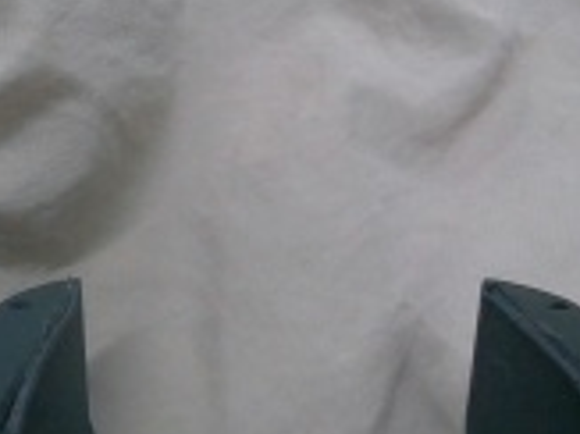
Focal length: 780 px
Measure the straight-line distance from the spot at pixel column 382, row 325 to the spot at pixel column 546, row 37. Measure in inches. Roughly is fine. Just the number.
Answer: 4
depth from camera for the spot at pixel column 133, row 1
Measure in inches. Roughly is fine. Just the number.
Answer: 5
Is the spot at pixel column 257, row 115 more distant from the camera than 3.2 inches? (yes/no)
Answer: yes
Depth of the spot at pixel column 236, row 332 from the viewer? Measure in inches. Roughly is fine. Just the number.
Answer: 4
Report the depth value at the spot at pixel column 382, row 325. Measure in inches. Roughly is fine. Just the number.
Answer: 4
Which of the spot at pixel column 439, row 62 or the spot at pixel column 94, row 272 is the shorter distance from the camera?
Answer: spot at pixel column 94, row 272
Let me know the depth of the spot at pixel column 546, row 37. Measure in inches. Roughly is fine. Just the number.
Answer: 7
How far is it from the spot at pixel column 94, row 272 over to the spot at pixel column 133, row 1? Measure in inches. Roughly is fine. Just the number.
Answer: 2
